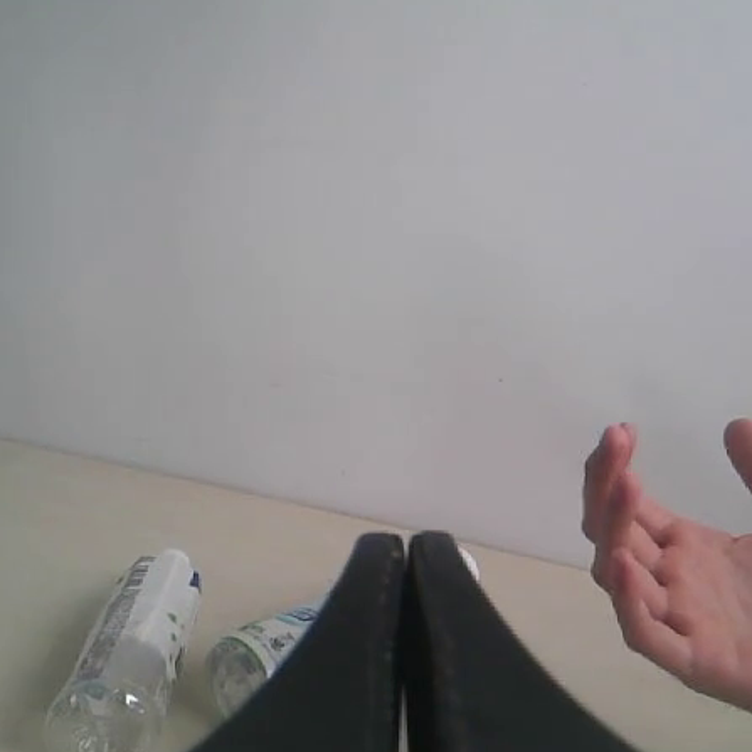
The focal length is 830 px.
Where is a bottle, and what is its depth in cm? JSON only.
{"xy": [106, 715], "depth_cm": 48.2}
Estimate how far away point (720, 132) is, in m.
0.623
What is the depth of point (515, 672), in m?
0.080
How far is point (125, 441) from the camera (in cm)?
94.0
